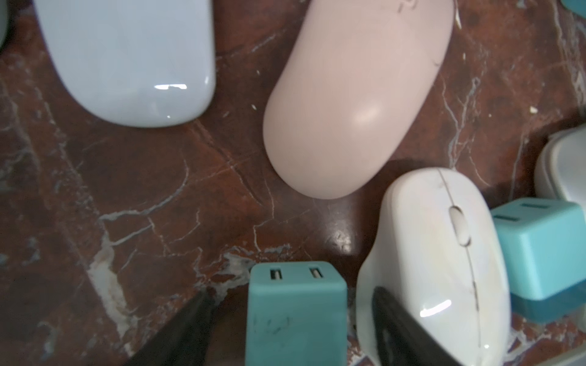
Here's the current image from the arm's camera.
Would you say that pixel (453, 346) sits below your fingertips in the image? Yes.
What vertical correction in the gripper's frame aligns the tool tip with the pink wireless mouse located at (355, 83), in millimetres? The gripper should go 85 mm up.
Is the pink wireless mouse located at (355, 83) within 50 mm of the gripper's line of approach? no
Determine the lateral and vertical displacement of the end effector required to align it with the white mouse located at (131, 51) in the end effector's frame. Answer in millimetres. It's 57 mm to the left and 94 mm up.
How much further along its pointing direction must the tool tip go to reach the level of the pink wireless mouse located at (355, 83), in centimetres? Roughly 1.3 cm.
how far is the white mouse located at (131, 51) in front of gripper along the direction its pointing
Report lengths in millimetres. Around 22 mm to go.
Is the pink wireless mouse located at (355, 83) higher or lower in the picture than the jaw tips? The pink wireless mouse located at (355, 83) is higher in the picture.
